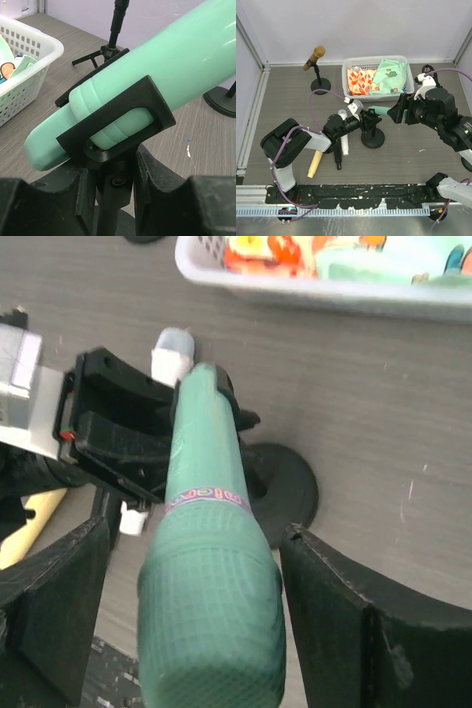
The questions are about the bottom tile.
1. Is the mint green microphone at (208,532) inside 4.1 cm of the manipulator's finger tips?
yes
